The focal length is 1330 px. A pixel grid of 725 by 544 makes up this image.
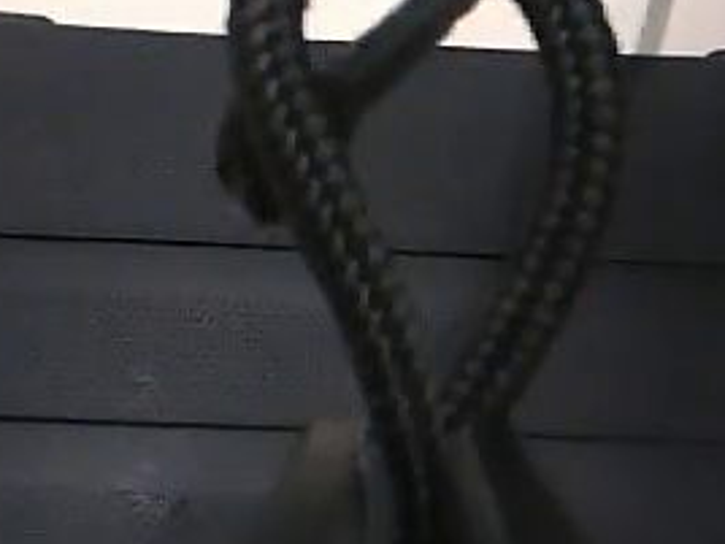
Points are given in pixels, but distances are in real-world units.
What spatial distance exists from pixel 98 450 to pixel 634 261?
0.104 meters

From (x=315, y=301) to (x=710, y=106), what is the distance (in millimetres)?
94

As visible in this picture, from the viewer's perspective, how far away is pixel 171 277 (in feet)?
0.828

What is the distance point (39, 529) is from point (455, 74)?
12.4cm

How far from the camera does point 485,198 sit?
260mm

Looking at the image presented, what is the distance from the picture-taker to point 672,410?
234mm

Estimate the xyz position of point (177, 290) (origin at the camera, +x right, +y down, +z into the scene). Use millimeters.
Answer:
(-35, 3, 251)

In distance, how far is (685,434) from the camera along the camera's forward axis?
231 mm

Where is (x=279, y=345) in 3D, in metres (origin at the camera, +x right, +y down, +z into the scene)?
(-0.015, 0.013, 0.245)

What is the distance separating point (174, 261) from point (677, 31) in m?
0.188

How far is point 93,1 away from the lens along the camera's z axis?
377 mm

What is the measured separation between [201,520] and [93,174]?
0.076 metres

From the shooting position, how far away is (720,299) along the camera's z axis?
24.7cm

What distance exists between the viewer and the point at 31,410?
0.237 m

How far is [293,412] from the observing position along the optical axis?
238 mm

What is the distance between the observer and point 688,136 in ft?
0.887

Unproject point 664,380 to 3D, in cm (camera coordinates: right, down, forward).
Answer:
(5.4, 1.9, 23.7)

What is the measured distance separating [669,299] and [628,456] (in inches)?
1.36
